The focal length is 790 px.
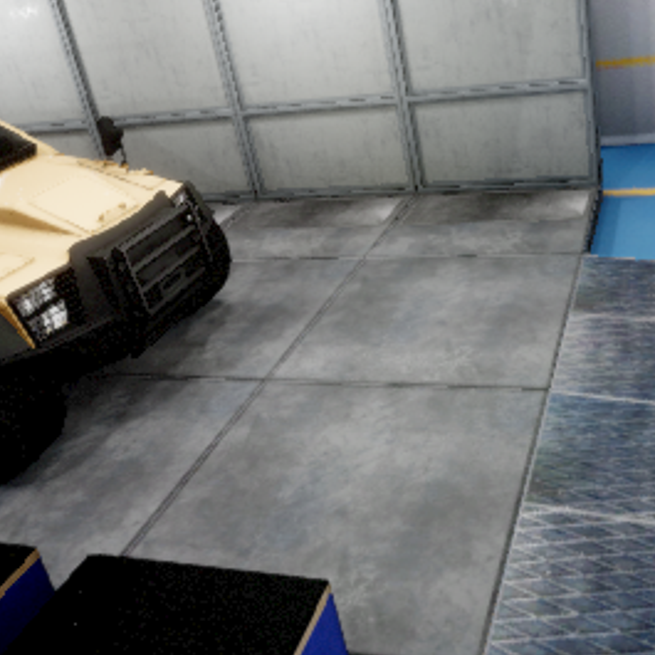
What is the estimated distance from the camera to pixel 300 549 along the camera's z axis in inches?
167

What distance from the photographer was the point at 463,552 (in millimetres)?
3934

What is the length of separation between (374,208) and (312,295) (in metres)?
1.96

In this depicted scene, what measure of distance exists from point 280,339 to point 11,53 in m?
6.03

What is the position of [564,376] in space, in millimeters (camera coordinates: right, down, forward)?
(1546, 302, 5000)

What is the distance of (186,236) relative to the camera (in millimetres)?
5717

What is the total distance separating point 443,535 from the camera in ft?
13.3

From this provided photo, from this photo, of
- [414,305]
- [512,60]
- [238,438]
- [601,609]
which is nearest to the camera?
[601,609]

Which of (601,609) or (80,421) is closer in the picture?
(601,609)

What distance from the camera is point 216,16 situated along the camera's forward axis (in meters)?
8.46

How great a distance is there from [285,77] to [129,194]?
133 inches

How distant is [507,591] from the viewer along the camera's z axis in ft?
12.1

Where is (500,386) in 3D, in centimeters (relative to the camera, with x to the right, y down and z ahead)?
(113, 36, 504)

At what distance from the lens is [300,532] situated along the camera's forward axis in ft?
14.2

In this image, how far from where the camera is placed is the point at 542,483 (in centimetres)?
422

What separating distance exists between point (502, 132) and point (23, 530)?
556 cm

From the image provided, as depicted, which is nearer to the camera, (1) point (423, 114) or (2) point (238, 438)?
(2) point (238, 438)

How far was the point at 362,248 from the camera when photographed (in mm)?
7523

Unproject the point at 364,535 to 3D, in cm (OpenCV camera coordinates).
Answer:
(22, 102, 421)

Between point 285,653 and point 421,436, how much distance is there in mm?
2759

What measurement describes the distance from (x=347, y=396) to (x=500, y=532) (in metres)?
1.65

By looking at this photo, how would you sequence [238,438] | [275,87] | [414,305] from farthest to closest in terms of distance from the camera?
1. [275,87]
2. [414,305]
3. [238,438]
